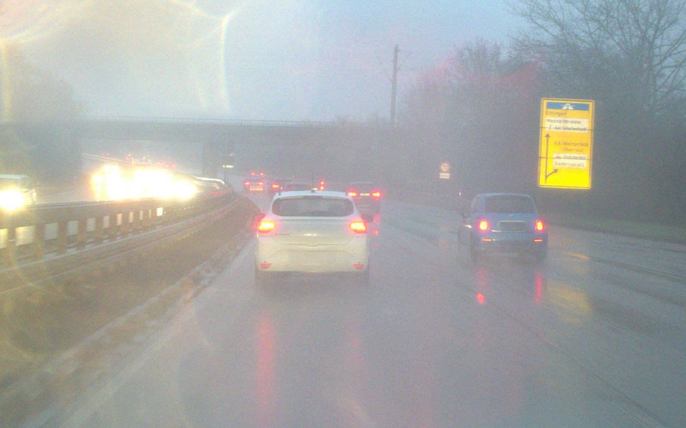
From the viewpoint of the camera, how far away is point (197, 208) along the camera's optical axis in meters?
32.8

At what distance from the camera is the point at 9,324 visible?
12.8m

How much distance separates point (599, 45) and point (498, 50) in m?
4.72

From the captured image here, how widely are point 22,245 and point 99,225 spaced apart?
4.04 meters

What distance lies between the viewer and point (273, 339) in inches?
700

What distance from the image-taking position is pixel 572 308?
2372 inches

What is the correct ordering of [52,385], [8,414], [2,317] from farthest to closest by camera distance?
[2,317]
[52,385]
[8,414]

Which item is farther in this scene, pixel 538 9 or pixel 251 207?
pixel 538 9

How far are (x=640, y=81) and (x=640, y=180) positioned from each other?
4610mm

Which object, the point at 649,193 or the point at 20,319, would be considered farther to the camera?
the point at 649,193

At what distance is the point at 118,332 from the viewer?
1272 cm

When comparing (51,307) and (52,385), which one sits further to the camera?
(51,307)

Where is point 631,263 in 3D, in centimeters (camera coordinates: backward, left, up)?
(-5996, -1354, -231)

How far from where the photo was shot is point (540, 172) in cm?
6042

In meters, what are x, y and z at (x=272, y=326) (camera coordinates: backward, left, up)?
(-17.96, 0.99, -1.58)

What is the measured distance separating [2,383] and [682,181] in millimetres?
53409

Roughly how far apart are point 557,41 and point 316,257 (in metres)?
44.2

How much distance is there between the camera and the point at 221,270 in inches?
702

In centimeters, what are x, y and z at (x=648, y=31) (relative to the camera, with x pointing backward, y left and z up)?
(-5916, -1418, 842)

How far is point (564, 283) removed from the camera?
60323 mm

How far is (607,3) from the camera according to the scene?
59.3 meters

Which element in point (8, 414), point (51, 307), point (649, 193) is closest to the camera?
point (8, 414)

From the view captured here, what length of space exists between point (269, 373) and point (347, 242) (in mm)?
2116
